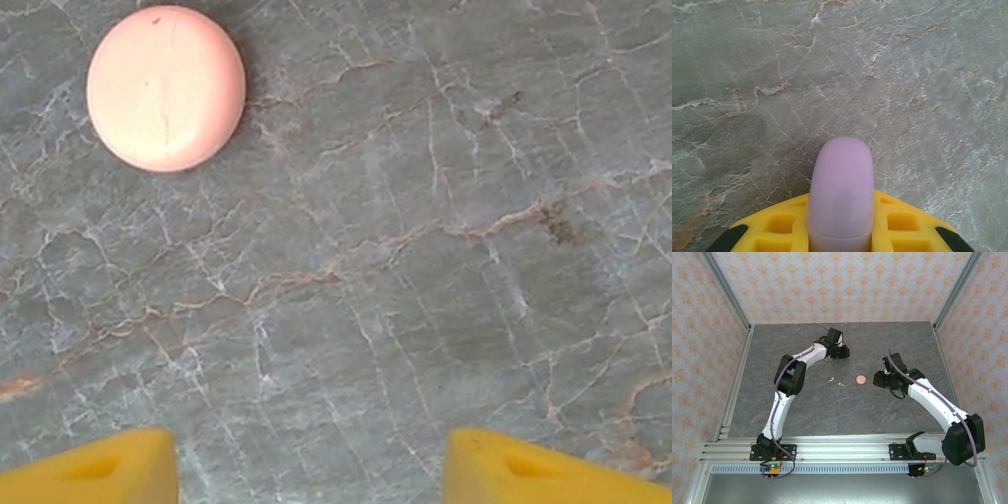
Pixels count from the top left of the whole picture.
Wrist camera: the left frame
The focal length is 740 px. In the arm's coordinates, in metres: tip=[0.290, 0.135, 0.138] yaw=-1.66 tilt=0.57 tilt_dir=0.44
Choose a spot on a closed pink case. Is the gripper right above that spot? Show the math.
Closed pink case: pixel (168, 88)
Going straight down, the gripper lands at: (444, 320)
Gap right in the picture ≈ -0.075 m
Gap up in the picture ≈ 0.066 m
Picture right, in the arm's axes = (cos(yaw), sin(yaw)) = (cos(-1.66), sin(-1.66)) = (-0.089, -0.996)
Picture up, in the arm's axes = (-sin(yaw), cos(yaw)) = (0.996, -0.089)
Move = gap right × picture right + gap up × picture up = -0.075 × (-0.089, -0.996) + 0.066 × (0.996, -0.089) = (0.072, 0.069) m
New position = tip + move = (0.290, 0.135) + (0.072, 0.069) = (0.362, 0.204) m
Distance to move = √(0.072² + 0.069²) = 0.100 m
Lined up (within 0.02 m)? 0.100 ≥ 0.02, so no
